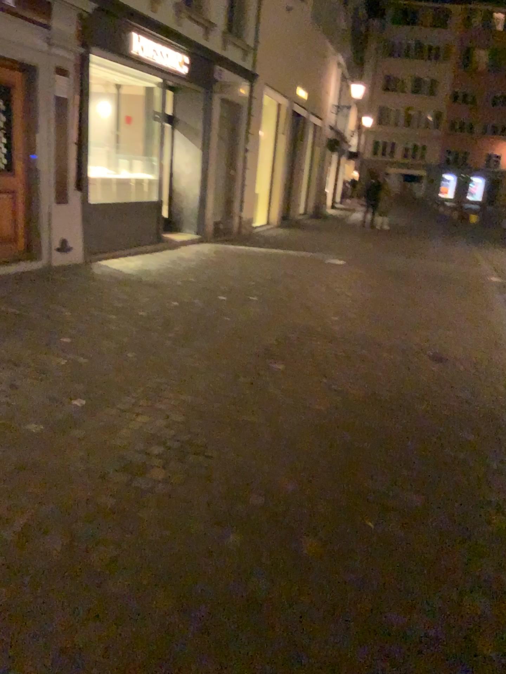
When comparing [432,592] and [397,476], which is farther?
[397,476]

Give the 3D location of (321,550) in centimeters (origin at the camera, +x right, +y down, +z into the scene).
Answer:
(27, 87, 220)

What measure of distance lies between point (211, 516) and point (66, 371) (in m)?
1.92

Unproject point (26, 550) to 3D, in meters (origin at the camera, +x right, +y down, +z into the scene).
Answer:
(-0.82, 0.81, 2.05)

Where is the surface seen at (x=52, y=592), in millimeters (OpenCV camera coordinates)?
(-659, 870, 1855)

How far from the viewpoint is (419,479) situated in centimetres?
283

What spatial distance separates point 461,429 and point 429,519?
1156 mm

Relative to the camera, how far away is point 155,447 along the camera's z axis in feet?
9.57

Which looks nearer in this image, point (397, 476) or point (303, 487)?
point (303, 487)

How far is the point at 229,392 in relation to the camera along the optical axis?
378 cm

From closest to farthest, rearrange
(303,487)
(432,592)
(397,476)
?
(432,592) → (303,487) → (397,476)

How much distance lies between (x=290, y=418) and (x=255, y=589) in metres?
1.54

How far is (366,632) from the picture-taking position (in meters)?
1.80

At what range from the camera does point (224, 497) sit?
250cm

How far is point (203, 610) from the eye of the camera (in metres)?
1.83

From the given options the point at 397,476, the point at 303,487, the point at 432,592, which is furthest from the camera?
the point at 397,476

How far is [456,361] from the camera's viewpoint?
4.99 m

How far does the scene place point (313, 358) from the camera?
15.3ft

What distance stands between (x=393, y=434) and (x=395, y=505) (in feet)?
2.63

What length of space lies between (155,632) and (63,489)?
94 centimetres

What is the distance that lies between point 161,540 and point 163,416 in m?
1.20

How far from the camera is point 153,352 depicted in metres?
4.42
